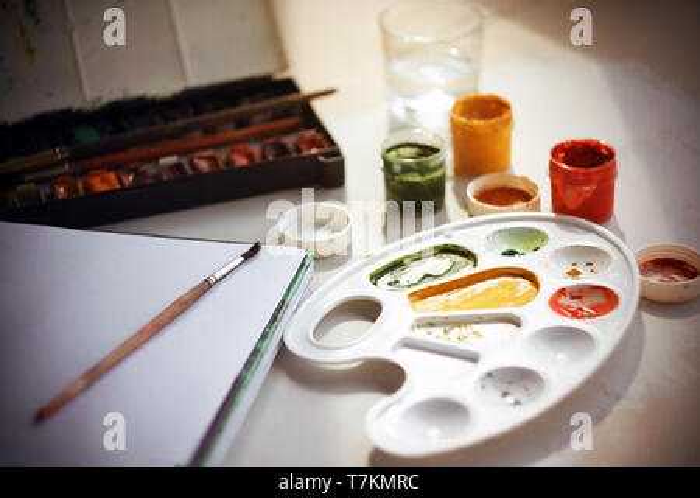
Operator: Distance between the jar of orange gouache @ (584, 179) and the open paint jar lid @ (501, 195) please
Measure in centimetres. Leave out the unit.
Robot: 6.3
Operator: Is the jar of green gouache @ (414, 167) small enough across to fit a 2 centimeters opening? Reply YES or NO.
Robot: NO
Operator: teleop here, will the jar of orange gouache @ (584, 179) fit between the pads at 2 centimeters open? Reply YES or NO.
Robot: NO
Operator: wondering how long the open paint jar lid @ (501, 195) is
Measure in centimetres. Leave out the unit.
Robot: 4.3
